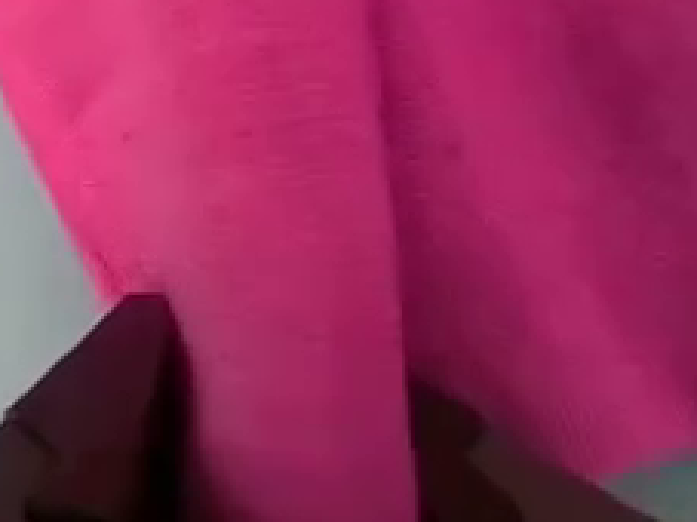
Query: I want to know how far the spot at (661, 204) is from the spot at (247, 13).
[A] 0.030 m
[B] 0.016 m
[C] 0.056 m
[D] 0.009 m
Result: [C] 0.056 m
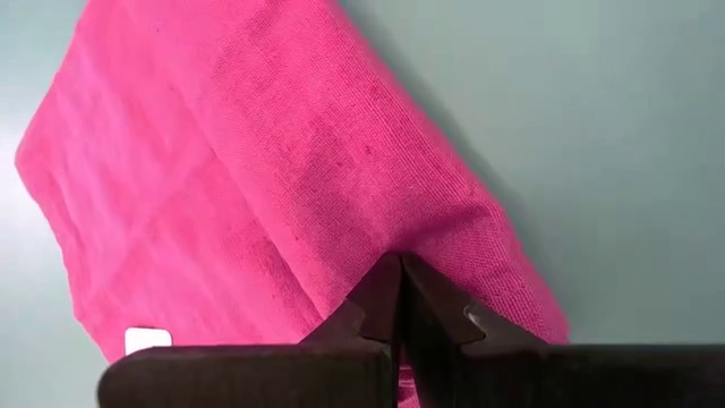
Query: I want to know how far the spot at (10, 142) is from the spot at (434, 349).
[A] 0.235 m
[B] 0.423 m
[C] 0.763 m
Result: [A] 0.235 m
